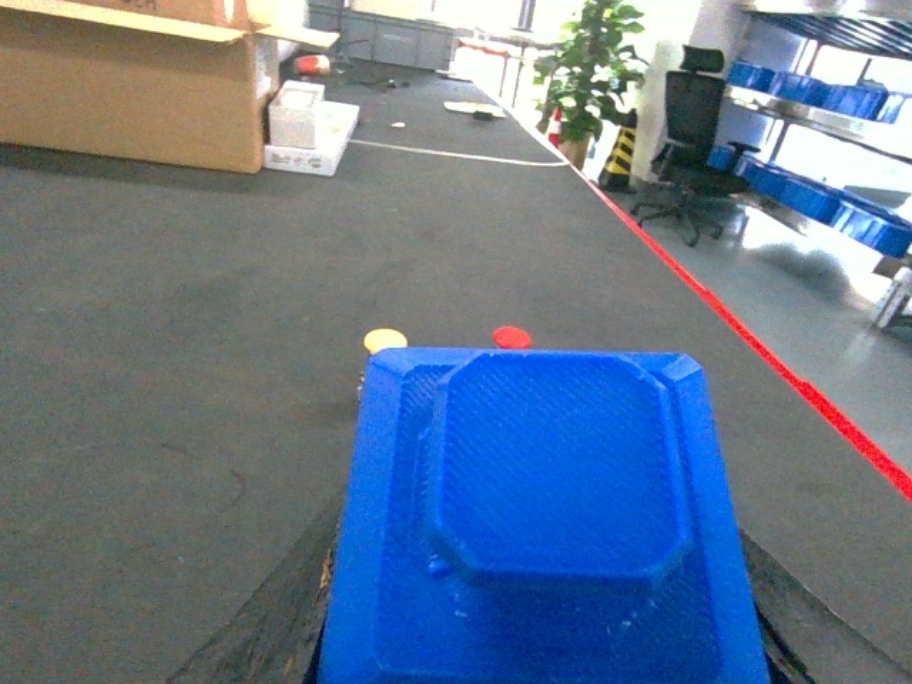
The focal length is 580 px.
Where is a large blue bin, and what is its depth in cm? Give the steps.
Position in the image: (539, 530)
Edges: (345, 516), (733, 516)
Apparent size = 733 - 345 = 388 px
Actual size ≈ 4.6 cm
Distance = focal length · actual size / apparent size = 580 · 4.6 / 388 = 6.9 cm
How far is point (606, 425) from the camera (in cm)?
7.0
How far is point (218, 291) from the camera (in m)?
0.730
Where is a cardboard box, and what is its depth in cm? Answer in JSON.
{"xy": [337, 121], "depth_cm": 142.1}
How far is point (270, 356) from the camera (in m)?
0.625
